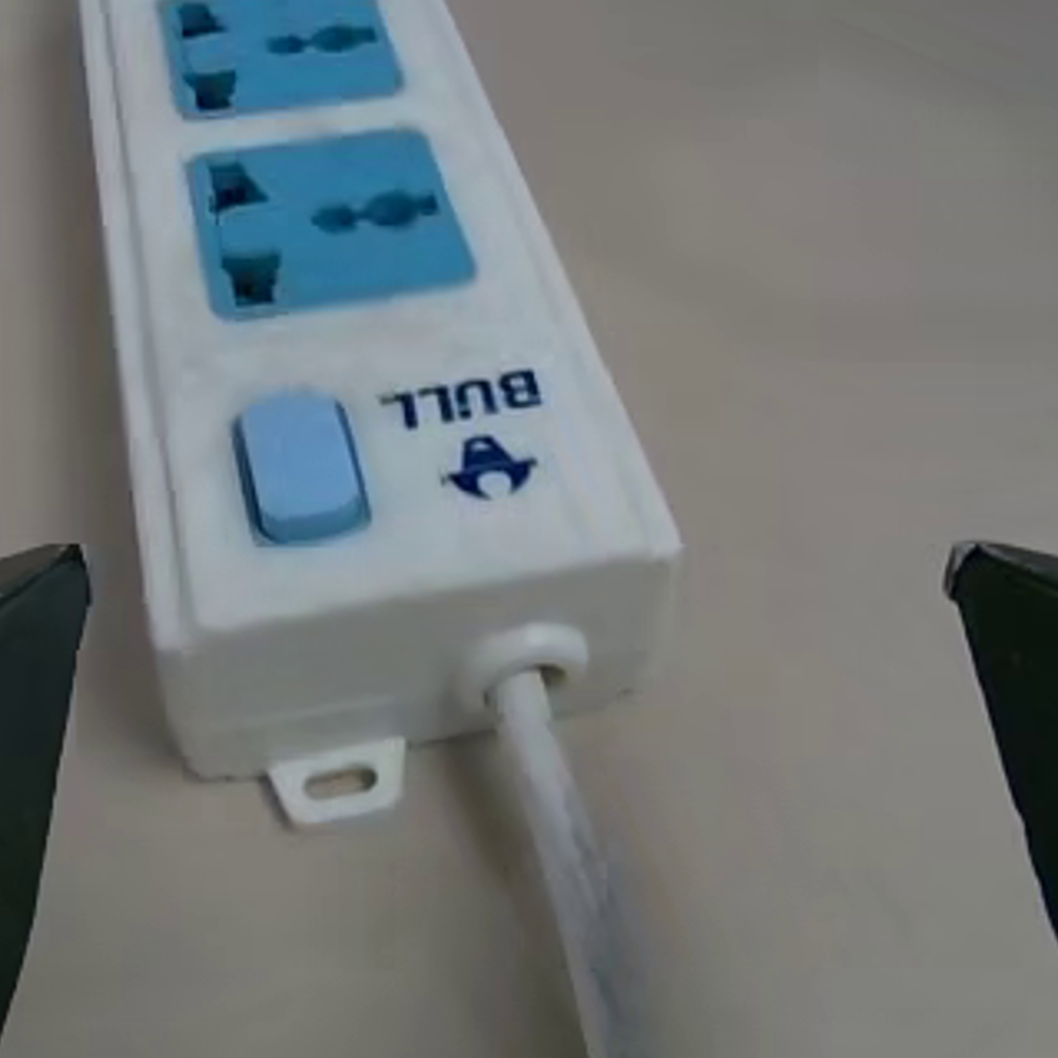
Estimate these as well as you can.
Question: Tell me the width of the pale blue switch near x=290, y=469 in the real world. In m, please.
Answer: 0.013 m

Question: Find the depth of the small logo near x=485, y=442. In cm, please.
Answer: 14.4 cm

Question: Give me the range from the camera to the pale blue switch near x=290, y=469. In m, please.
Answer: 0.139 m

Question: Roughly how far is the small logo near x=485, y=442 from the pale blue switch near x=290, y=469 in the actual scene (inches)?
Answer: 0.9 in

